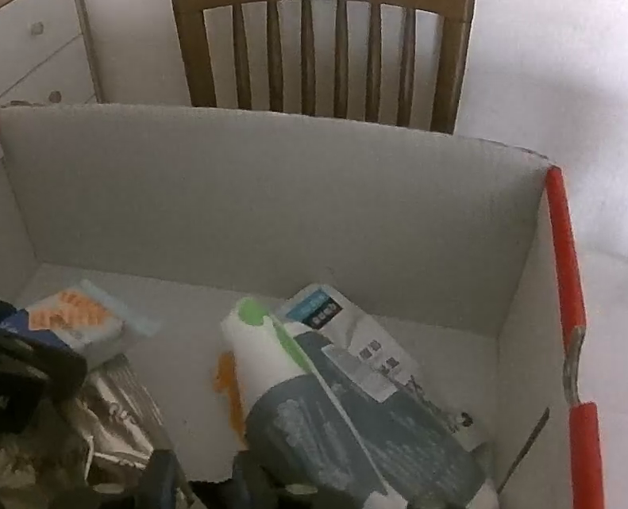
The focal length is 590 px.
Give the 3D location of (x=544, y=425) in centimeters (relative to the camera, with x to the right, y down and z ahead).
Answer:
(7.8, 5.3, 17.9)

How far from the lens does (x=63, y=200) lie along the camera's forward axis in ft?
0.973

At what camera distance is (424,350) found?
29.0 cm

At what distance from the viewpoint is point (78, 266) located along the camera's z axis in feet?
1.077

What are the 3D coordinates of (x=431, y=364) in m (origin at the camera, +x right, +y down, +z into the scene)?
(0.059, 0.052, 0.284)

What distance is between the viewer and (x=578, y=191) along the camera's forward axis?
1042 mm

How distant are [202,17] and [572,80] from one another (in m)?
0.613

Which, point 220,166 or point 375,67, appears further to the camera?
point 375,67

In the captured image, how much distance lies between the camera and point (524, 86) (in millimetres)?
943

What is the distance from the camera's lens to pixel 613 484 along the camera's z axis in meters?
0.240

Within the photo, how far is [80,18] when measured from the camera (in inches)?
39.13

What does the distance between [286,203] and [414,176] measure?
0.062m

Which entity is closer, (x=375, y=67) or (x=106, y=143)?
(x=106, y=143)

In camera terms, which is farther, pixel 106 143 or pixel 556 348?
pixel 106 143

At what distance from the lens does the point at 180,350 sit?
287 millimetres

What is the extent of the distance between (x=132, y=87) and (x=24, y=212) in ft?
2.884

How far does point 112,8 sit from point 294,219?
92.0 cm

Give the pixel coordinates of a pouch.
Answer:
[344,410]
